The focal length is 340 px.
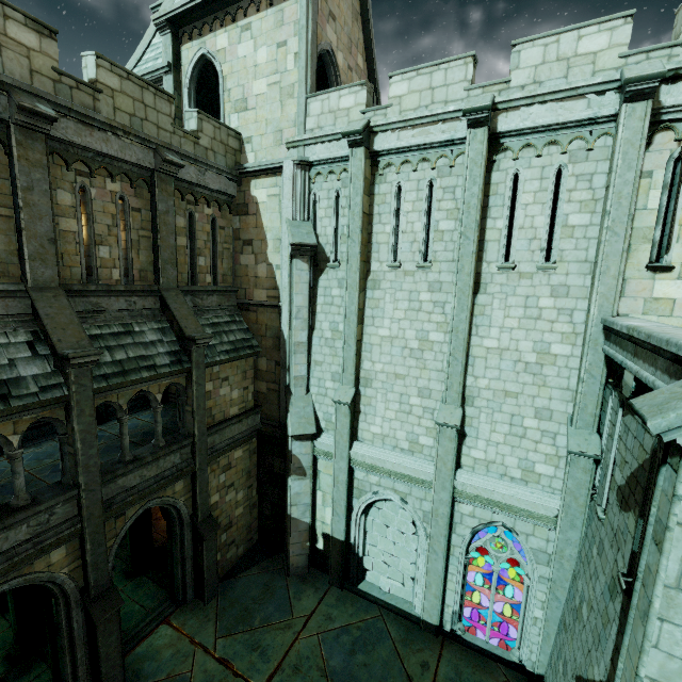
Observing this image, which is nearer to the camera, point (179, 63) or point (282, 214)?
point (282, 214)

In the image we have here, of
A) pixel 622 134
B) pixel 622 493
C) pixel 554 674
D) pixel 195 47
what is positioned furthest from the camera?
pixel 195 47

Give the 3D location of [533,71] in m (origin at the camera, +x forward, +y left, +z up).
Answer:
(8.34, -4.70, 6.58)

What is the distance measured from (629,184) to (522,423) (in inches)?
243

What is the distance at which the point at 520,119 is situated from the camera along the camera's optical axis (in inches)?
338

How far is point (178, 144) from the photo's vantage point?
1051cm

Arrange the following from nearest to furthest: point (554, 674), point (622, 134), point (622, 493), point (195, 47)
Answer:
point (622, 493) → point (622, 134) → point (554, 674) → point (195, 47)

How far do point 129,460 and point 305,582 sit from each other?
7.96m

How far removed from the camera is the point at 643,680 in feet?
12.3

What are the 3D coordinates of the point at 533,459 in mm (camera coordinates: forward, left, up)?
(9312, -5253, -3245)

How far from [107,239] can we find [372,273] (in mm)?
7632

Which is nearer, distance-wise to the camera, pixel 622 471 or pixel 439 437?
pixel 622 471

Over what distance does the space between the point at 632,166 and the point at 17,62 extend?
43.7 ft

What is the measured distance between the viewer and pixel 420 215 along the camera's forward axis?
10.2 metres

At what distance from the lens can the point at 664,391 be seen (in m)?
3.74

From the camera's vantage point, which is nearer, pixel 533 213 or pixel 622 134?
pixel 622 134

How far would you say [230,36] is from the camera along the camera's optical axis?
12312mm

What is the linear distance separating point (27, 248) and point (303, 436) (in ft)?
29.6

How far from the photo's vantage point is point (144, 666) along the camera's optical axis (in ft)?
31.8

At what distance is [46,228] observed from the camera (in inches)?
309

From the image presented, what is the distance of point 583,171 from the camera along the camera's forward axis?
8297 millimetres

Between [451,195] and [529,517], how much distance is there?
30.0 ft

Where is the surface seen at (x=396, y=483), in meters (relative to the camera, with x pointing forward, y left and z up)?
(11.18, -1.83, -4.66)
